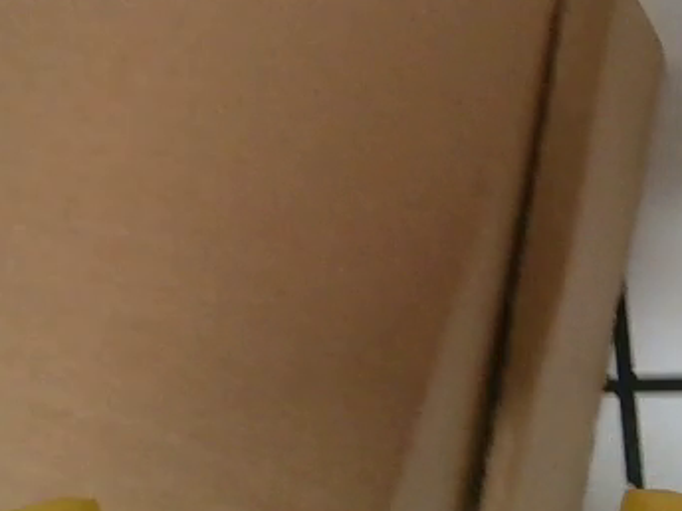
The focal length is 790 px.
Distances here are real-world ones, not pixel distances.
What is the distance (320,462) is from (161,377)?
0.123 ft

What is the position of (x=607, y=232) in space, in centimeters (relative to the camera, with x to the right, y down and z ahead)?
(5.1, -0.4, 14.9)

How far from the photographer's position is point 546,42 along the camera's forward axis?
13.0 cm

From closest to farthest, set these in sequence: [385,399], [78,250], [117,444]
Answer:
[385,399] → [117,444] → [78,250]

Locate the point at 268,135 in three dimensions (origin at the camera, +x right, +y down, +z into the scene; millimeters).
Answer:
(-14, -23, 151)

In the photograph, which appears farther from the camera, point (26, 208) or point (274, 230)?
point (26, 208)

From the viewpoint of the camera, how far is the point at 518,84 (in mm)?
130

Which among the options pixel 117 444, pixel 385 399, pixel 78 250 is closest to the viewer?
pixel 385 399

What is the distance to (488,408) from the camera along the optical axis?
13.1cm

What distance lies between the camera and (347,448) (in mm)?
124

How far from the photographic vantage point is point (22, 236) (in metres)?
0.17

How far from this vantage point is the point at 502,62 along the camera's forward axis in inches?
5.20

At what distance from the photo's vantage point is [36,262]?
0.17 meters

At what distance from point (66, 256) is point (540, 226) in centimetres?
9.9

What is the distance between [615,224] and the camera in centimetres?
15.3

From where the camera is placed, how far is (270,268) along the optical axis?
141mm

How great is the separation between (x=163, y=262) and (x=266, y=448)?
44 millimetres

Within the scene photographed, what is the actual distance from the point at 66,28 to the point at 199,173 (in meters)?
0.07

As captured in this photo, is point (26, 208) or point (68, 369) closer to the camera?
point (68, 369)

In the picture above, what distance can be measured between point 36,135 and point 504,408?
124mm

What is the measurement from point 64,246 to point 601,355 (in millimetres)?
116

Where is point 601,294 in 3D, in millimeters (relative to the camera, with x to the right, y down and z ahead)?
(51, 8, 154)

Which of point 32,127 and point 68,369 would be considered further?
point 32,127
